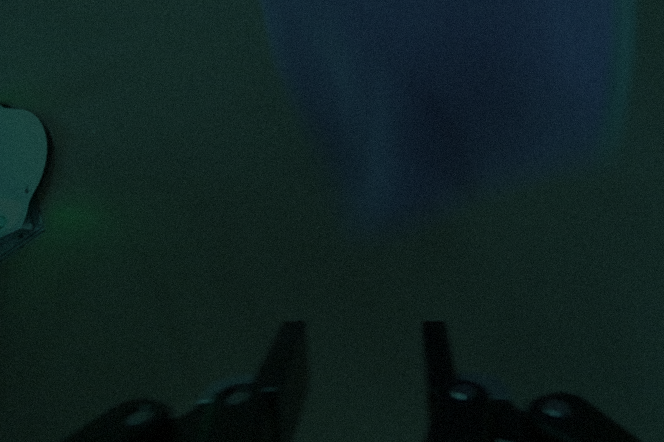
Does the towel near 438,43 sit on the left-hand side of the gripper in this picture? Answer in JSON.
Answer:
{"value": false}
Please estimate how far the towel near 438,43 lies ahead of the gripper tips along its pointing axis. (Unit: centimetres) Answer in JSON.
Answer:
{"value_cm": 12.9}
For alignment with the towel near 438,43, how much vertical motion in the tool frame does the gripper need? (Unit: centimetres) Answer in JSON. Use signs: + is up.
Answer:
{"up_cm": 10.3}
